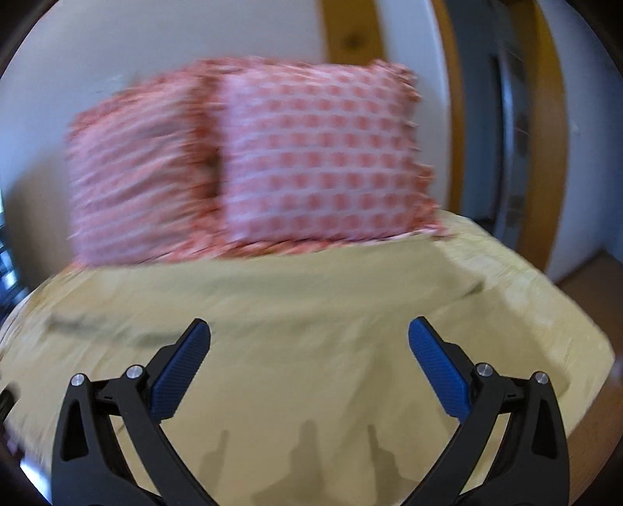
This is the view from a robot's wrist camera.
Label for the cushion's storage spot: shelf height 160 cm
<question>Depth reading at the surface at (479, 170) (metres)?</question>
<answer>2.098</answer>
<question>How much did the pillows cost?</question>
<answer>The photo doesn't show what the pillows cost, so I can't tell.</answer>
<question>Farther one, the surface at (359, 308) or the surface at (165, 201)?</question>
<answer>surface at (165, 201)</answer>
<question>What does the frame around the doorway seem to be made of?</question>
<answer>The door frame seems to be made of wood.</answer>
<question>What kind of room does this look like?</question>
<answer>It looks like a bedroom.</answer>
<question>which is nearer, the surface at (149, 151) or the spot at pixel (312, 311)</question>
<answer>spot at pixel (312, 311)</answer>
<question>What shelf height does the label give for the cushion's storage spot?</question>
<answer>160 cm</answer>
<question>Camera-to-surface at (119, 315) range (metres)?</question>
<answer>0.250</answer>
